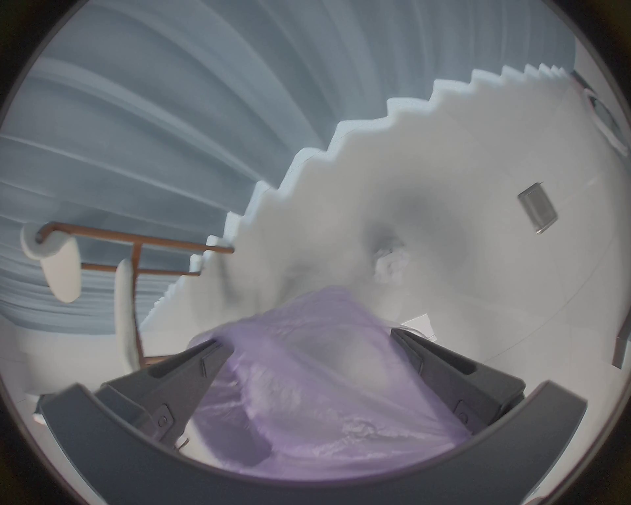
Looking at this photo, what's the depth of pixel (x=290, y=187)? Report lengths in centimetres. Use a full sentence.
From the lens, pixel (x=290, y=187) is about 59 cm away.

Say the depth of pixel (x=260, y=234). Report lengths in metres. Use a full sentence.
The depth of pixel (x=260, y=234) is 0.63 m.

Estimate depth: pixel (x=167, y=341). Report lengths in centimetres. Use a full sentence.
Looking through the camera, pixel (x=167, y=341) is about 108 cm away.

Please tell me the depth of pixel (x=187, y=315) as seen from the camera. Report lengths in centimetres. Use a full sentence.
The depth of pixel (x=187, y=315) is 88 cm.

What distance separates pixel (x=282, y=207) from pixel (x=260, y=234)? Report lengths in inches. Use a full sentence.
distance from pixel (x=282, y=207) to pixel (x=260, y=234) is roughly 5 in

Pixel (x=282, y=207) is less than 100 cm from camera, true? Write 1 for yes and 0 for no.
1

